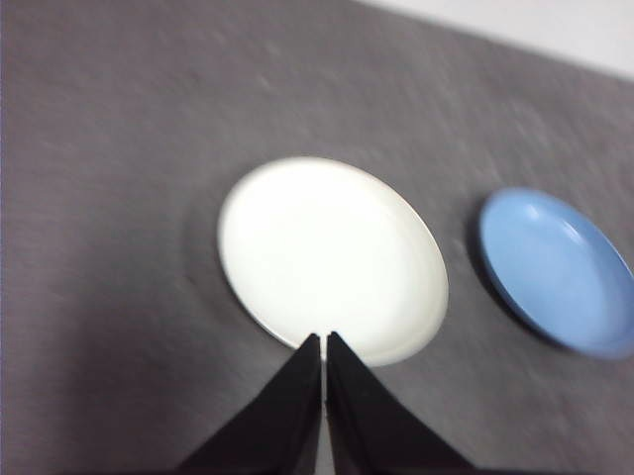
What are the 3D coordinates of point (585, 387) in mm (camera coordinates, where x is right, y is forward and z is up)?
(245, 424, -140)

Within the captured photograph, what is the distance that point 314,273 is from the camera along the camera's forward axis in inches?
15.15

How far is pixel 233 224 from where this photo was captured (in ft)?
1.190

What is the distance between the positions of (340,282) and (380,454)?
319mm

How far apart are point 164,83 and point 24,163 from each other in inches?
6.22

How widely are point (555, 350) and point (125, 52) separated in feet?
1.688

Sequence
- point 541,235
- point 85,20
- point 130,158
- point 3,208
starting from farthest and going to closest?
point 541,235, point 85,20, point 130,158, point 3,208

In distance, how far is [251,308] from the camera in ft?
1.071

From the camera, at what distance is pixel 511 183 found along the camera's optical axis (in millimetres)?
572

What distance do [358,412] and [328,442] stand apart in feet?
0.833

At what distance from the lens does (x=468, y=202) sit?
0.519 m

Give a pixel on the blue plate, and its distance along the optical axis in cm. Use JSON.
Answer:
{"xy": [555, 268], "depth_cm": 49.9}

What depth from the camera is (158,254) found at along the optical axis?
1.128 ft

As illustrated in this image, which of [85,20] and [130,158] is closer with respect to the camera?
[130,158]

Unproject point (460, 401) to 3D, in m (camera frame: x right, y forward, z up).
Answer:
(0.110, 0.367, -0.133)

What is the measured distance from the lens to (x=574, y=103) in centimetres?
78.0

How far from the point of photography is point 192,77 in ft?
1.533

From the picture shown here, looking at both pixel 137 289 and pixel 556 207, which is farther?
pixel 556 207

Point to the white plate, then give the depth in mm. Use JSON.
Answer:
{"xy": [332, 257], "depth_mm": 400}
